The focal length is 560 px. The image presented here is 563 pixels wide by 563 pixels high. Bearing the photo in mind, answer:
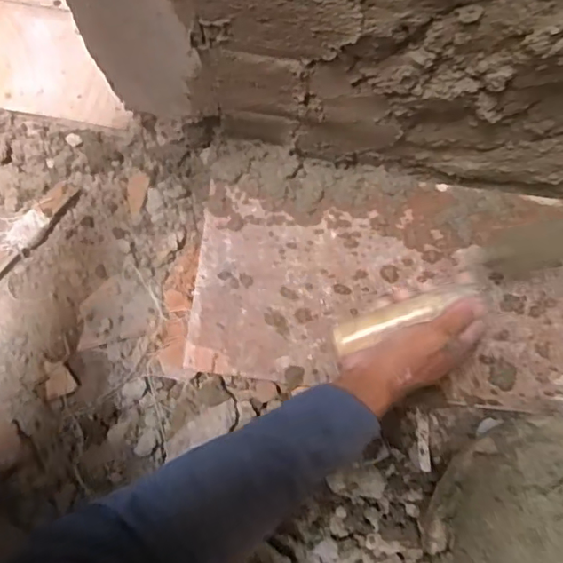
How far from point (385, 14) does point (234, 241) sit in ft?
1.071

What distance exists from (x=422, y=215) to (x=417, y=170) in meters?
0.069

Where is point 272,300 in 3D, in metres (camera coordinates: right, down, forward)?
(-0.011, 0.021, 0.660)

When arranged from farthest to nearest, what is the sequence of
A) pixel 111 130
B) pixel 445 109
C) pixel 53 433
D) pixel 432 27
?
pixel 111 130 > pixel 53 433 > pixel 445 109 > pixel 432 27

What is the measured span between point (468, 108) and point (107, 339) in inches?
19.15

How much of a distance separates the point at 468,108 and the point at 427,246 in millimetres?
198

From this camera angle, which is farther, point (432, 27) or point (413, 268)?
point (413, 268)

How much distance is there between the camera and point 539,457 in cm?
57.1

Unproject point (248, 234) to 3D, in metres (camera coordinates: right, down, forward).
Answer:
(-0.040, -0.057, 0.669)

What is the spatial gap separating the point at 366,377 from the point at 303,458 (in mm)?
89

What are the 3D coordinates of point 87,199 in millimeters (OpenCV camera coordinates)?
(-259, -110, 731)

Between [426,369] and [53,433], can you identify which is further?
[53,433]

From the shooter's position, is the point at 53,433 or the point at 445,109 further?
the point at 53,433

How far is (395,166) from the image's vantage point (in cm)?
72.5

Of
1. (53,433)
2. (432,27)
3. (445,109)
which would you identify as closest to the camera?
(432,27)

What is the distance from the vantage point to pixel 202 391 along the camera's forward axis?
665 mm

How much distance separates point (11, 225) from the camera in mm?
704

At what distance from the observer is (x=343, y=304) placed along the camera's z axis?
66.4 cm

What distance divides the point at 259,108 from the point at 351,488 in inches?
16.95

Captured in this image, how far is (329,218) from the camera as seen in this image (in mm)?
678

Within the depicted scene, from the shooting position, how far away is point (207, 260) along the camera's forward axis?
2.205 feet

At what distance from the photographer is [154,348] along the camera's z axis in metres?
0.684

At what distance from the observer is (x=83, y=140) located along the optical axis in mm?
745
